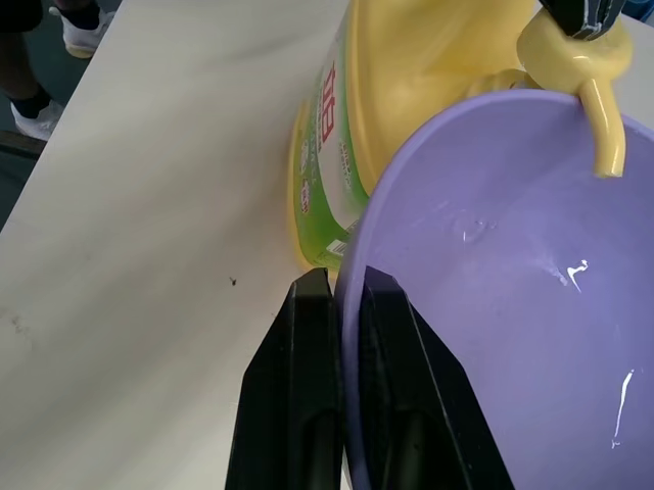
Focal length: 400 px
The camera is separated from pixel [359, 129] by 15.9 cm.
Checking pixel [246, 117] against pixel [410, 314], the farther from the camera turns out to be pixel [246, 117].
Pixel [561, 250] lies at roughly 14.0 cm from the camera.
